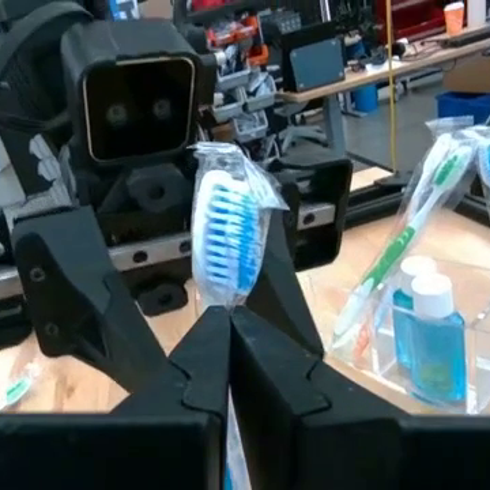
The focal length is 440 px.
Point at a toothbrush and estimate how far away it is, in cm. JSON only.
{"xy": [448, 174], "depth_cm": 29.0}
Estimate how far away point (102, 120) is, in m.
0.170
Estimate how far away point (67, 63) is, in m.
0.167
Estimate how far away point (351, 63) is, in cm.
220.3
